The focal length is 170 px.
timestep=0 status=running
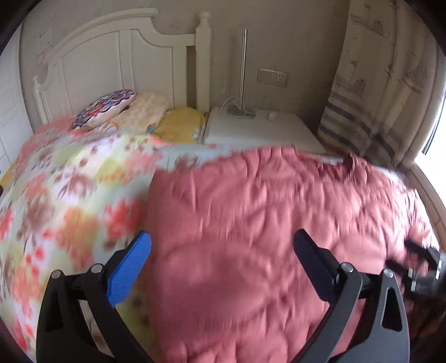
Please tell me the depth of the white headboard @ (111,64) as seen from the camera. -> 61.9 cm
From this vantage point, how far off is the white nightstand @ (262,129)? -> 70.1 cm
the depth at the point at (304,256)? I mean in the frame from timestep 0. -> 8.7 cm
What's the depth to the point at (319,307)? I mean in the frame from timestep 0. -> 9.2 cm
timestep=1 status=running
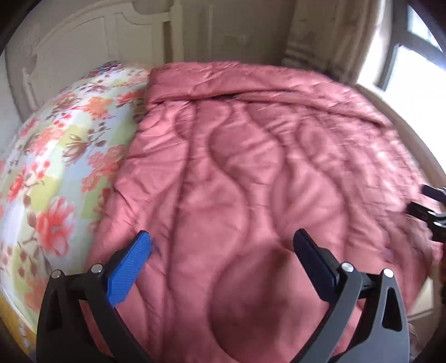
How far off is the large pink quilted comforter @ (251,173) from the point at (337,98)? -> 29.6 cm
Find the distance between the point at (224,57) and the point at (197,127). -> 101.9 cm
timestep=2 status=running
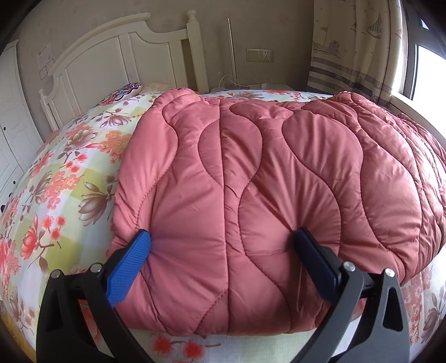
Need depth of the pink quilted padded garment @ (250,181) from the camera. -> 11.9 cm
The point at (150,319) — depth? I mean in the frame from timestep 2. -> 7.3 cm
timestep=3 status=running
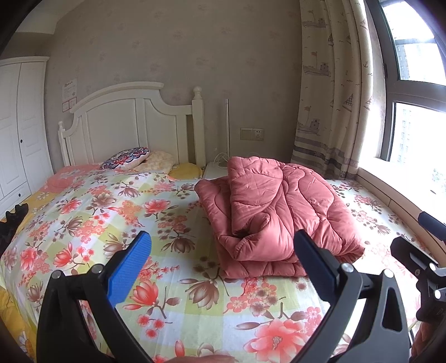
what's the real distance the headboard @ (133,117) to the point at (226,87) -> 69.2 cm
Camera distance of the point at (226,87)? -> 103.1 cm
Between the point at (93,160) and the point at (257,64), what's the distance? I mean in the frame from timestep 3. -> 152.3 cm
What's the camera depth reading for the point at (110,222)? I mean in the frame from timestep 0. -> 17.8 cm
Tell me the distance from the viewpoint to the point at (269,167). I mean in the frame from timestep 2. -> 11.9 cm
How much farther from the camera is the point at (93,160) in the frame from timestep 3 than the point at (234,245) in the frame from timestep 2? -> 109.4 cm
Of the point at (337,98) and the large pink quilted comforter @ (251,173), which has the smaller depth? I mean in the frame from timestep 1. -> the large pink quilted comforter @ (251,173)
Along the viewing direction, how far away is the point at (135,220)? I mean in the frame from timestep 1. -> 10.7 cm
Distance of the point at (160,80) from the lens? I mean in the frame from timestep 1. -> 20.5 cm
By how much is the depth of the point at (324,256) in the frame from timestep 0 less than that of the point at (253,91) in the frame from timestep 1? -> 14.6 cm
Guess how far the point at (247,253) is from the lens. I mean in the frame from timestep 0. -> 12.2 cm
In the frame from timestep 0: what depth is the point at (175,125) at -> 69.3 cm
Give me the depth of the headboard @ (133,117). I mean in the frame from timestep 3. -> 107.1 cm
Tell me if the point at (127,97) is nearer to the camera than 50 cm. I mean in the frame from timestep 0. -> no
